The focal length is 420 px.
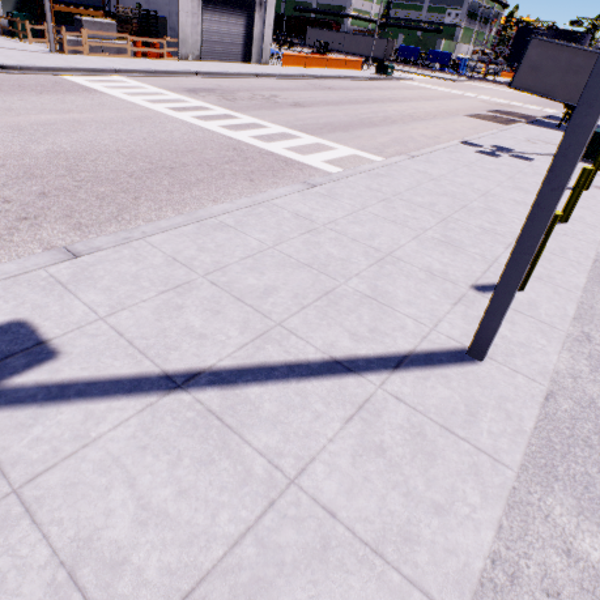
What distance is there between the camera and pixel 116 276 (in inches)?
191

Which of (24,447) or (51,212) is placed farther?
(51,212)

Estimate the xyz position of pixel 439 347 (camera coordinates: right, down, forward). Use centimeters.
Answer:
(152, 49, 467)

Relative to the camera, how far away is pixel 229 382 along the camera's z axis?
378 centimetres

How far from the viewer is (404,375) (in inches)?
165

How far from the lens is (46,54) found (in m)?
20.1

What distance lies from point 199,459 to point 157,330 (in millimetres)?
1537

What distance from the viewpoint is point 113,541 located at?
2.60 meters

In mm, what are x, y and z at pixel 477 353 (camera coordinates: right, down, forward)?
(1879, 547, 4549)

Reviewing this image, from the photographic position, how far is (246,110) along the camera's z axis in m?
16.1

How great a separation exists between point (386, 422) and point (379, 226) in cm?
434

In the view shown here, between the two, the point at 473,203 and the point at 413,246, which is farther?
the point at 473,203

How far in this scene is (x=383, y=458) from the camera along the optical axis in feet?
11.1

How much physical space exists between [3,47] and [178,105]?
1283cm

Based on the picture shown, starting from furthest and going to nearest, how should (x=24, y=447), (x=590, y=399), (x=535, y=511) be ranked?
1. (x=590, y=399)
2. (x=535, y=511)
3. (x=24, y=447)

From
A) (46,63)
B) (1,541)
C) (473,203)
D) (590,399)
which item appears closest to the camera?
(1,541)

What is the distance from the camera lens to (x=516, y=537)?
319cm

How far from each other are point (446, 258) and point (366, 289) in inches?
75.5

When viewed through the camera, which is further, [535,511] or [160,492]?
[535,511]

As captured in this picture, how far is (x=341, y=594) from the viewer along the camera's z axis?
258 centimetres

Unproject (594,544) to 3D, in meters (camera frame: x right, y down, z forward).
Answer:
(2.12, 1.75, 3.25)

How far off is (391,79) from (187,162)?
37.4 m

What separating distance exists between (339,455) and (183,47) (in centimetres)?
2968
